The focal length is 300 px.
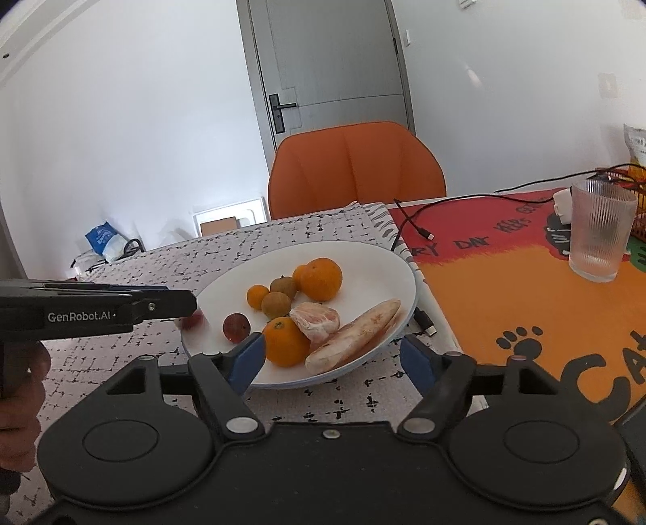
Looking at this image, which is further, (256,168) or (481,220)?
(256,168)

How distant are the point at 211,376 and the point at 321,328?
132 millimetres

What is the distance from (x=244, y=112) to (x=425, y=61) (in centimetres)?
103.0

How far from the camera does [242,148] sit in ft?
5.31

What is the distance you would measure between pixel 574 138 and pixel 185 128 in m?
1.86

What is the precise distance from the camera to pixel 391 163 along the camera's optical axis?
80.1 centimetres

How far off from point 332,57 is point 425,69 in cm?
55.0

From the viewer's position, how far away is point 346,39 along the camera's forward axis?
1.36 meters

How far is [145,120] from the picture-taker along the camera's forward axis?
4.773 ft

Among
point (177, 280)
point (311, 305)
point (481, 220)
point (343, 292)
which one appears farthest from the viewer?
point (481, 220)

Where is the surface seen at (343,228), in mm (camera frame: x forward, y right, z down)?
(465, 18, -59)

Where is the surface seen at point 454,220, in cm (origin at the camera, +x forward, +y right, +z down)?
(45.1, 19.6, -7.4)

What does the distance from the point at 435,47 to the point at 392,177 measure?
81.1 cm

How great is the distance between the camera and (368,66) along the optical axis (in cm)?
144.5

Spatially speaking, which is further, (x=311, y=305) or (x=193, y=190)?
(x=193, y=190)

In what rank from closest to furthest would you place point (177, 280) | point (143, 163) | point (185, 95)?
point (177, 280) → point (185, 95) → point (143, 163)

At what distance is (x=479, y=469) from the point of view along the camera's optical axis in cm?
4.0

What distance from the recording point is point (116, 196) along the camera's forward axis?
1.65 meters

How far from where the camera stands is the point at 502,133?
80.2 cm

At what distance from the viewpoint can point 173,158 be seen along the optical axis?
1.59 metres

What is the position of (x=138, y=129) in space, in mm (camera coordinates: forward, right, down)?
(1470, -1222, -870)

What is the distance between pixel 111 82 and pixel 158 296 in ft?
6.96

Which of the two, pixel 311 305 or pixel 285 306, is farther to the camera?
pixel 285 306
